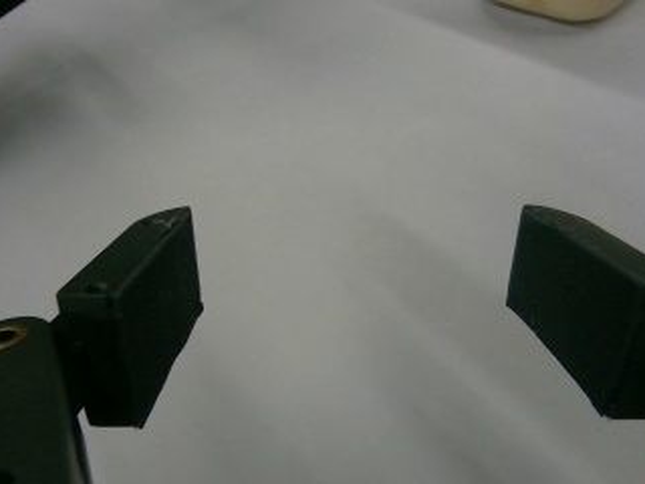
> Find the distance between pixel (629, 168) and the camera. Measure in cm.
It's about 18.6 centimetres away.
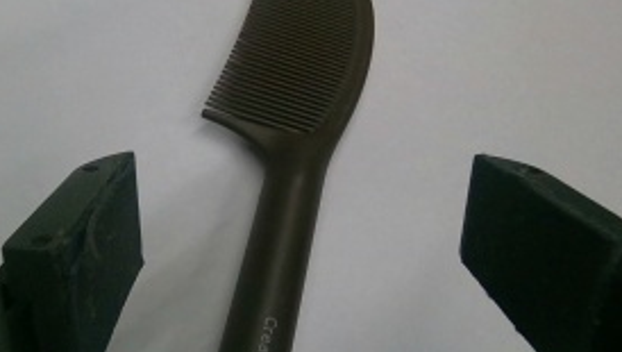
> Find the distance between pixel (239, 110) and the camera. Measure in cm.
It's about 17.0 centimetres away.
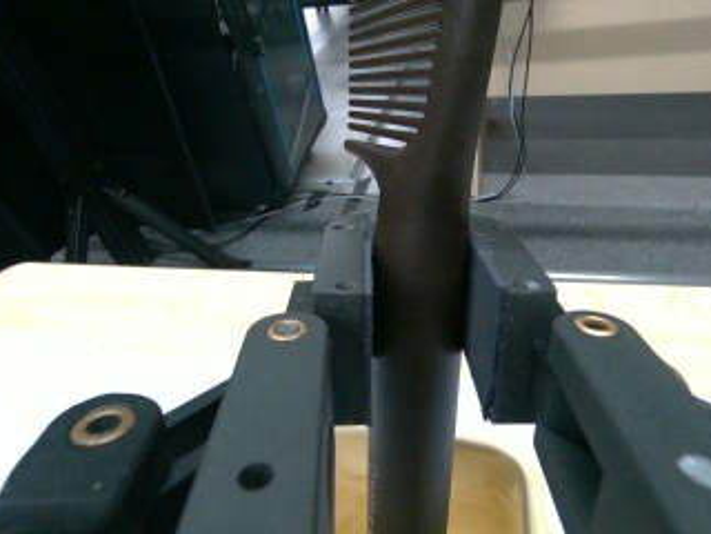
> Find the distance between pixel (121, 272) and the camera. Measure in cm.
It's about 44.2 centimetres away.
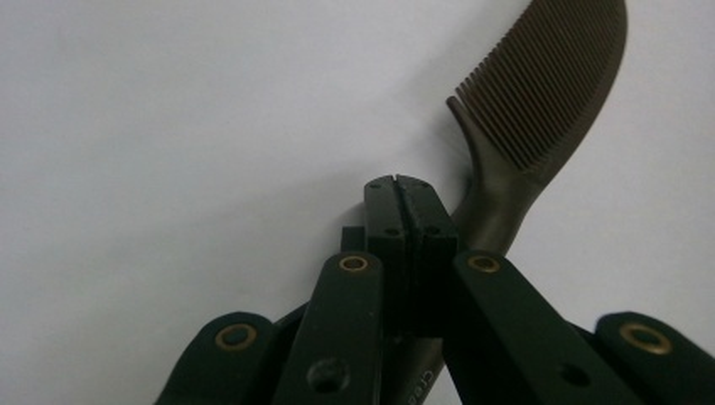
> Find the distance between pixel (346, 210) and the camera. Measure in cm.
It's about 10.9 centimetres away.
